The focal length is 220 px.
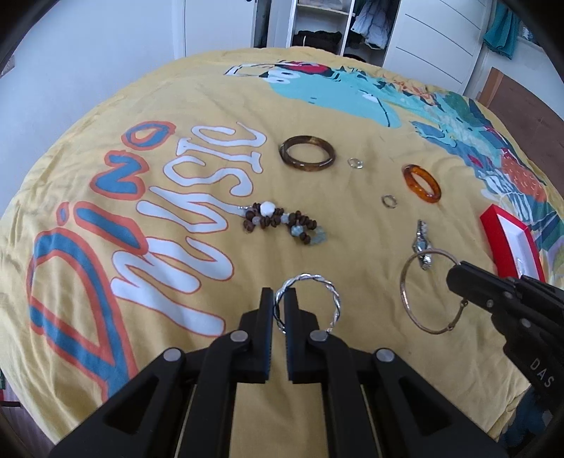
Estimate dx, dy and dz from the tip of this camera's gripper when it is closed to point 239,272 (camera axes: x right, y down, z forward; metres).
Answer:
(-0.031, -0.008, 0.038)

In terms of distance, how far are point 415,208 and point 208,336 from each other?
0.280 meters

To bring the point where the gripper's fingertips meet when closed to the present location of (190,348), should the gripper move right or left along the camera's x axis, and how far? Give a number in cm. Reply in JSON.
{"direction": "left", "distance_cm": 6.1}

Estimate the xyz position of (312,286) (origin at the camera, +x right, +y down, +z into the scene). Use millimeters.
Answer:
(27, 40, 173)

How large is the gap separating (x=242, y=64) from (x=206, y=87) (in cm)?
29.2

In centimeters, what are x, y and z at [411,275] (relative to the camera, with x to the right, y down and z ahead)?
(13.6, 3.8, 19.2)

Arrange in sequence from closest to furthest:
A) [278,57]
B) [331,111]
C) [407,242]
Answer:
1. [407,242]
2. [331,111]
3. [278,57]

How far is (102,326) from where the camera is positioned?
0.397 feet

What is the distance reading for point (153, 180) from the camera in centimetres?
21.2

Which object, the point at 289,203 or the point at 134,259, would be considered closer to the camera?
the point at 134,259

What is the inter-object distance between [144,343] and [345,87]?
0.669m

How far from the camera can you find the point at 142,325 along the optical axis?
0.423 ft

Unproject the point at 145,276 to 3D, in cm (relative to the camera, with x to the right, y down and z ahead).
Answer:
(-10.8, 3.0, 14.8)

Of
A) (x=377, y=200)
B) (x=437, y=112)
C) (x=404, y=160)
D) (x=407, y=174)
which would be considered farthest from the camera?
(x=437, y=112)

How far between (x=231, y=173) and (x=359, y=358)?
0.220 metres

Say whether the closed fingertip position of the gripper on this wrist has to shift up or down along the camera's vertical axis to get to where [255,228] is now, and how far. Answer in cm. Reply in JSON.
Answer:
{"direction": "up", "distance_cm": 4.4}

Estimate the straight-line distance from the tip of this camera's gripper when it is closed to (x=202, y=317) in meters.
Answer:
0.060

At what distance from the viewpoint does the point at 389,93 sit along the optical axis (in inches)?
20.90

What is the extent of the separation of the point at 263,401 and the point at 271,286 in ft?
0.291

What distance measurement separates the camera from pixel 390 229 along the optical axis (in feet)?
0.732

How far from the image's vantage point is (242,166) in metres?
0.244

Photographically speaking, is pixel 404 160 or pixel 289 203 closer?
pixel 289 203

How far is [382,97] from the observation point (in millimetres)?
483

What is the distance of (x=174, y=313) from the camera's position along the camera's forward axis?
139 millimetres

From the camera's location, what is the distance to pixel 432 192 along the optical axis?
0.892 ft

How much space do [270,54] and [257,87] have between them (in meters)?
0.530
